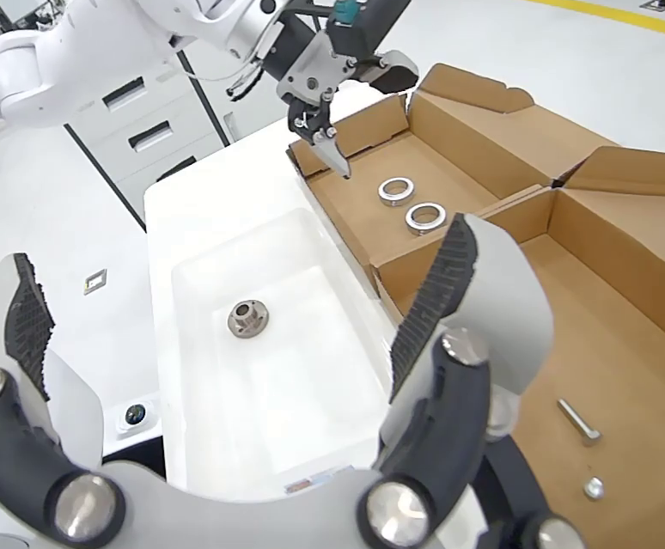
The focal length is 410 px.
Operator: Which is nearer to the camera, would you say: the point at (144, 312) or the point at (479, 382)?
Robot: the point at (479, 382)
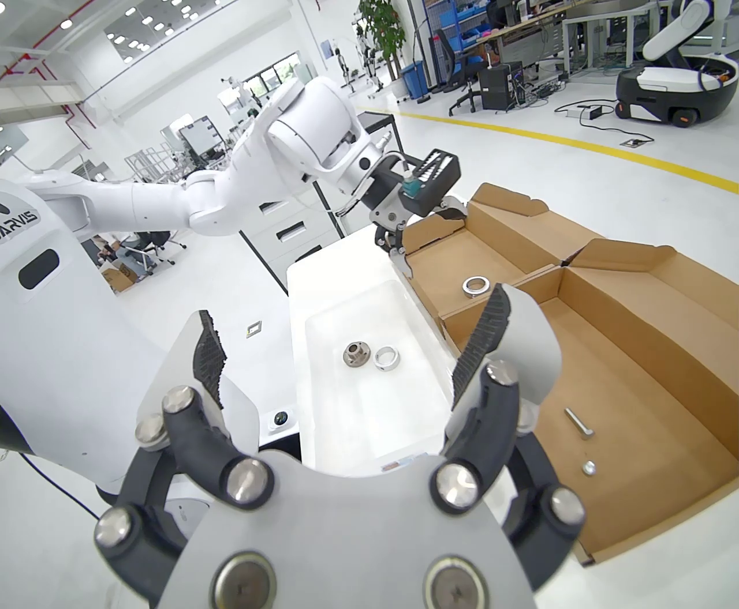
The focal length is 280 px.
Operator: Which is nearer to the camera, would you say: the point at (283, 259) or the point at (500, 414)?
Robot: the point at (500, 414)
